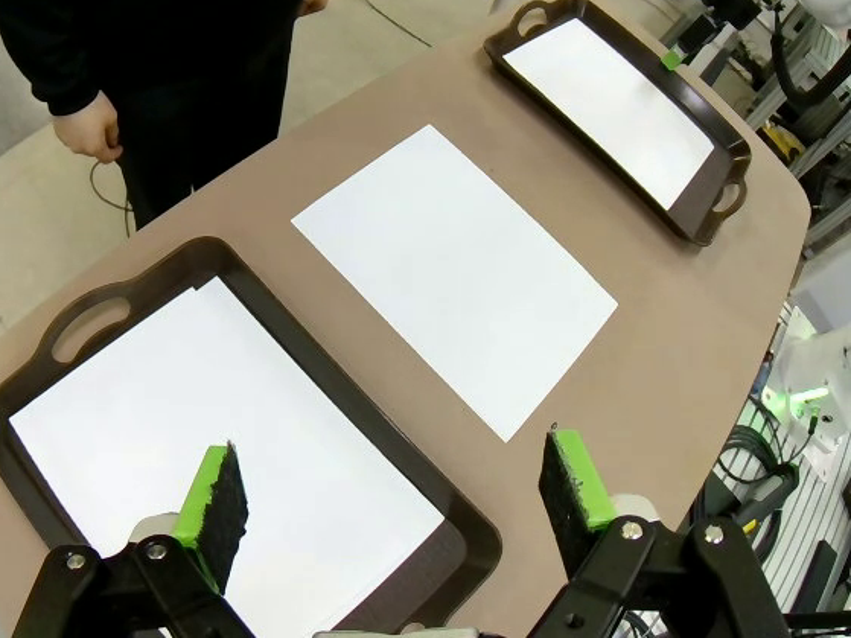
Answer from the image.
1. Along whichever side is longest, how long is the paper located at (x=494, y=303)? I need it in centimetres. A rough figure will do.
It's 30cm long.
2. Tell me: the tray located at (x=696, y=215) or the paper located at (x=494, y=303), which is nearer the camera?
The paper.
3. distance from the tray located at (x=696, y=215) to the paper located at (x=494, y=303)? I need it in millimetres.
Best guess: 348mm.
